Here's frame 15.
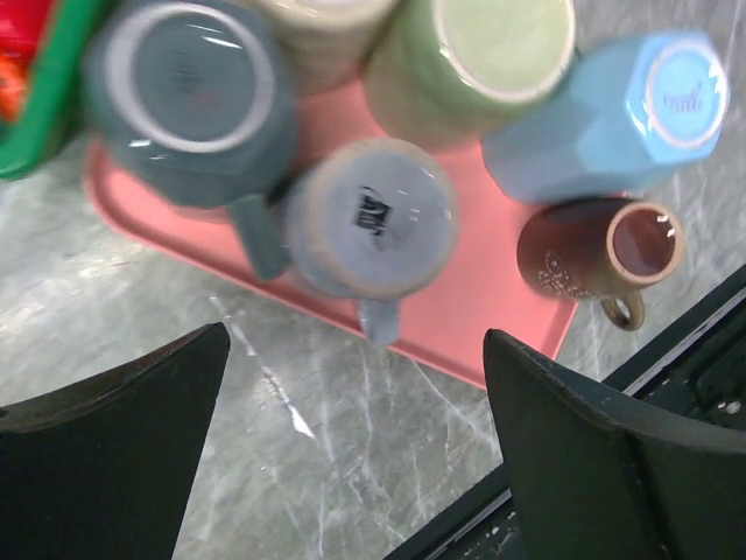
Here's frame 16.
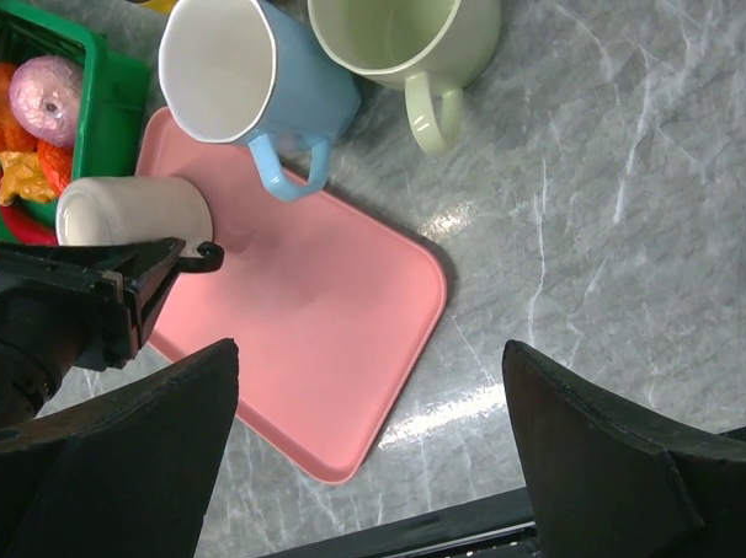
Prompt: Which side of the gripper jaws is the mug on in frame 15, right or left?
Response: Right

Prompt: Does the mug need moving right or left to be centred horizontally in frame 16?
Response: Right

